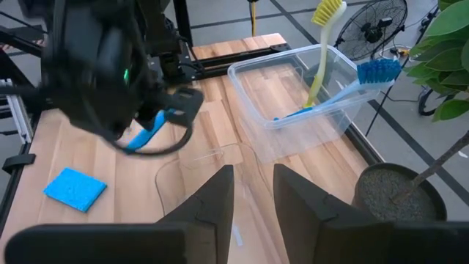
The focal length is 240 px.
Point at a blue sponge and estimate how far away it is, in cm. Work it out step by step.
Position in the image: (75, 189)
Edges: (67, 204), (81, 173)
Size in pixels = sqrt((81 - 67)**2 + (204 - 173)**2) = 34 px
Real size ~ 6.4 cm
Distance from the camera = focal length * real size / size in pixels = 240 * 6.4 / 34 = 45.2 cm
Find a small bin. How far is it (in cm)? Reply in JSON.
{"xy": [275, 81], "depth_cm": 69.2}
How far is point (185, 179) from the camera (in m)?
0.49
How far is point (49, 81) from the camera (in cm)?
16.6
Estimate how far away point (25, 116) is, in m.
0.57
